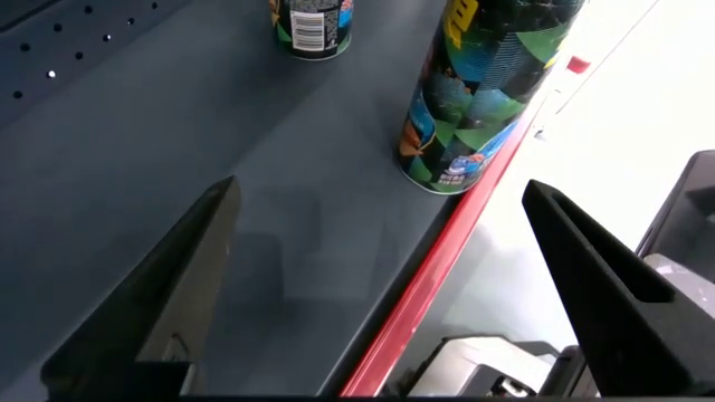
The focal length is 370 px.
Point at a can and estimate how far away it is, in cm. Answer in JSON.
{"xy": [493, 54], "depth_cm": 15.9}
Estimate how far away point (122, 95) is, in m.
0.280
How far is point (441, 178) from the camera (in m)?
0.247
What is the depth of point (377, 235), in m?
0.243
